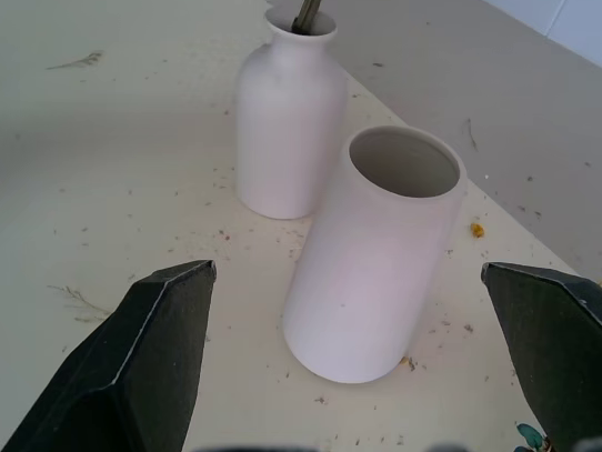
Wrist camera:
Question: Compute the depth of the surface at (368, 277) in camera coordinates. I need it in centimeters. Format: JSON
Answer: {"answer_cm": 19.8}

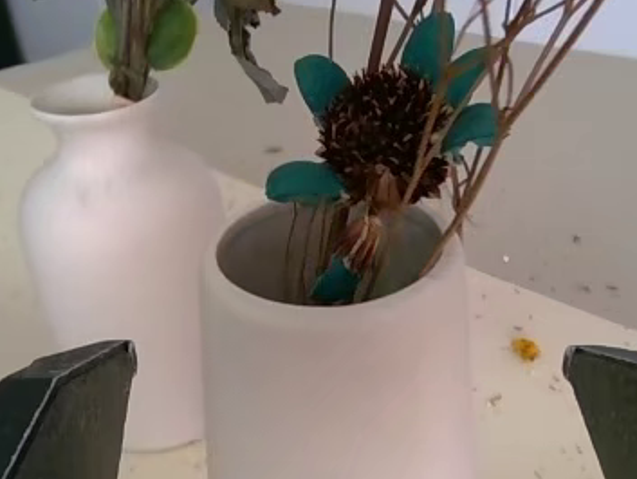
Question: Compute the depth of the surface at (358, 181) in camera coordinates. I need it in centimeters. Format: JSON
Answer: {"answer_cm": 15.6}

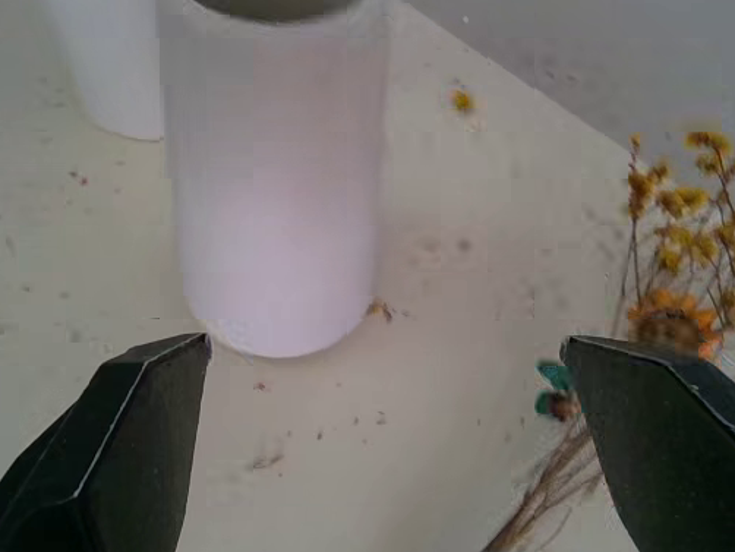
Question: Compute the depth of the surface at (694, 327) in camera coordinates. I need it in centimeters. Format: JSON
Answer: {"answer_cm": 23.9}

